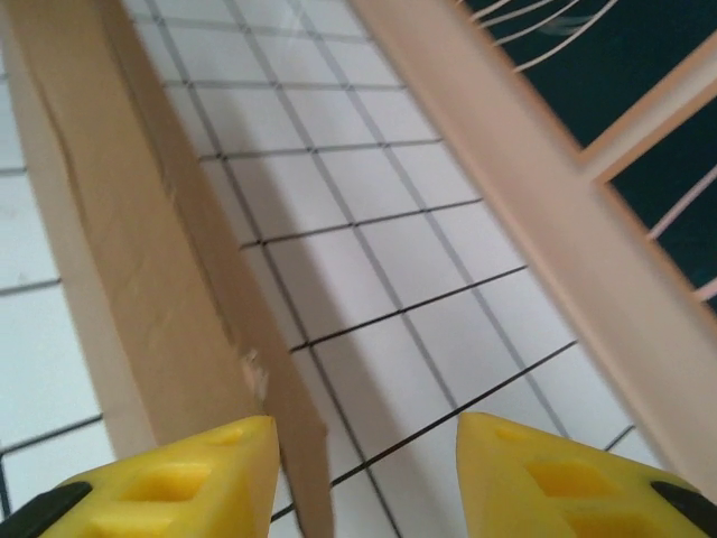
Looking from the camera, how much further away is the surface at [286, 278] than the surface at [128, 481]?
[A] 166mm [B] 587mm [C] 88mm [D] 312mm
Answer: [D] 312mm
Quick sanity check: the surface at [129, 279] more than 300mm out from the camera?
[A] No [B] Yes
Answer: [A] No
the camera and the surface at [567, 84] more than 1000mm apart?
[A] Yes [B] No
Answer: [B] No
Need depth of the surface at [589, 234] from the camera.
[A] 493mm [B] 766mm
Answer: [A] 493mm
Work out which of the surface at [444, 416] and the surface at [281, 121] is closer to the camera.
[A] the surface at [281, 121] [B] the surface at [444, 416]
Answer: [B] the surface at [444, 416]
